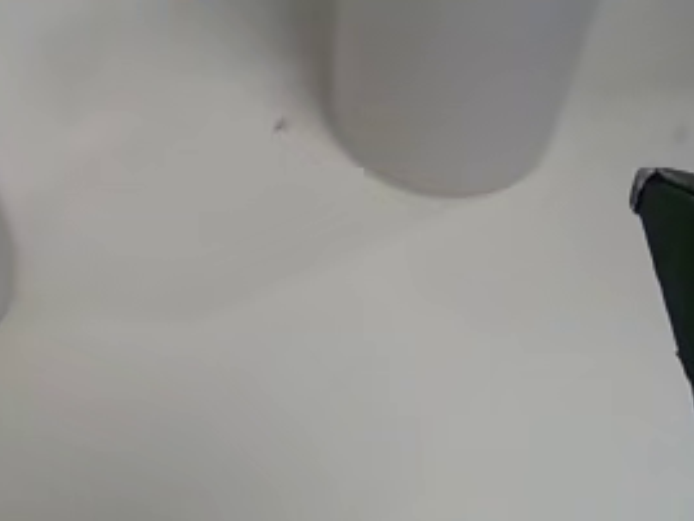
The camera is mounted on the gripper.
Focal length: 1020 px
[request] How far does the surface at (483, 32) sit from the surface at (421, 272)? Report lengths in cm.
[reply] Roughly 7 cm.
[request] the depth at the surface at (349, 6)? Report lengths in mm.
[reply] Roughly 296 mm.
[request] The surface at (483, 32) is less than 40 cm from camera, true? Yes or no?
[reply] Yes.
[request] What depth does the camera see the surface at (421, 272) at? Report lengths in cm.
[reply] Roughly 30 cm.
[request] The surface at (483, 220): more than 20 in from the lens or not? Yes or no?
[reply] No.
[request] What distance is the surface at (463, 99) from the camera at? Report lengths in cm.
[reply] Roughly 29 cm.
